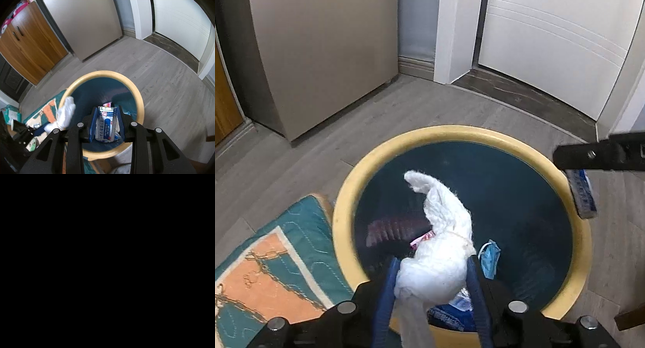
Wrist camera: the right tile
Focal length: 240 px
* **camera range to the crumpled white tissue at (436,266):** 11 cm
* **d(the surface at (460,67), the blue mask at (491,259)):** 93 cm
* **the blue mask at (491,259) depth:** 37 cm
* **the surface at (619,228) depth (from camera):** 53 cm
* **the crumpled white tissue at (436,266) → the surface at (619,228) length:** 70 cm
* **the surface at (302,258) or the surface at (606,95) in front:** the surface at (302,258)
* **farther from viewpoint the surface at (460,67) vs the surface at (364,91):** the surface at (460,67)
